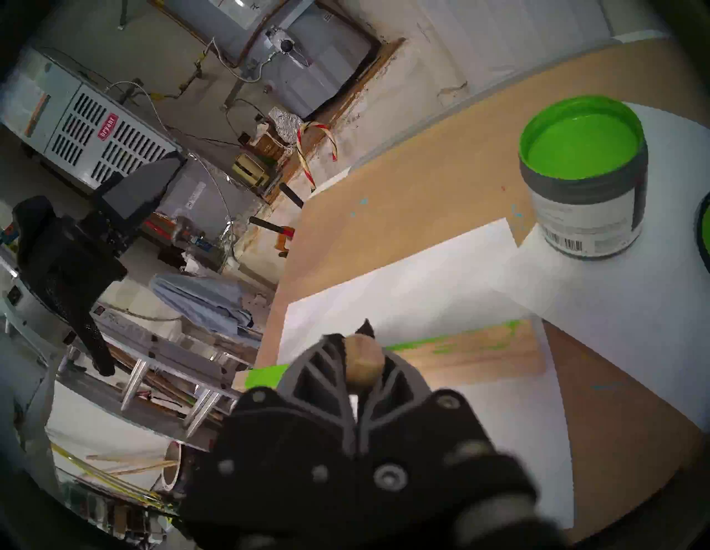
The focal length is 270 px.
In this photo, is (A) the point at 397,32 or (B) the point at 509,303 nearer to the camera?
(B) the point at 509,303

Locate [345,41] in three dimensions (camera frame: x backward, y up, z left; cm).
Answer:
(-122.8, 115.1, 3.2)

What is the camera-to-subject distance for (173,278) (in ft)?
3.183

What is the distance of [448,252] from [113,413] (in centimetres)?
136.1

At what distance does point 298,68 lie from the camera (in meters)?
1.220

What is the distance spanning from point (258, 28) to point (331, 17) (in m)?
0.379

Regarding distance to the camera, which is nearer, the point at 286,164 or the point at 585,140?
the point at 585,140

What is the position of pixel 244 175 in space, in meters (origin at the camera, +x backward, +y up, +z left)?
(-1.408, 0.500, 0.576)

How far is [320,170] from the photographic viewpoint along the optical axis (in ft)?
4.427

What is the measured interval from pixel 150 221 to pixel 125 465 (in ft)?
5.448

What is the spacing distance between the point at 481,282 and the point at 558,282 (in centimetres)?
5.3

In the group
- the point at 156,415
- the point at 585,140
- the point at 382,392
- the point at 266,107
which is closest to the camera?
the point at 382,392

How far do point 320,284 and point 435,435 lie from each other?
11.29 inches

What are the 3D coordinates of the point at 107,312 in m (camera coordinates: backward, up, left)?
(-0.874, -0.167, 0.917)

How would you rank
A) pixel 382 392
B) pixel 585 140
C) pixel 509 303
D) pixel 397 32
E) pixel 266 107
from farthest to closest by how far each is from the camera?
1. pixel 266 107
2. pixel 397 32
3. pixel 509 303
4. pixel 585 140
5. pixel 382 392

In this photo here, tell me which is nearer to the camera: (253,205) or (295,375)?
(295,375)

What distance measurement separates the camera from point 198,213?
1337mm

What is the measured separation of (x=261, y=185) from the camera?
1.421 meters

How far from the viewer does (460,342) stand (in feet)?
0.498

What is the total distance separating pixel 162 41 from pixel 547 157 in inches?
83.81

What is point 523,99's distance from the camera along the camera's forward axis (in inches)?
10.19

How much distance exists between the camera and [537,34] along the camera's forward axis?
80.3 centimetres

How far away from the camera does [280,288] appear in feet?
1.335
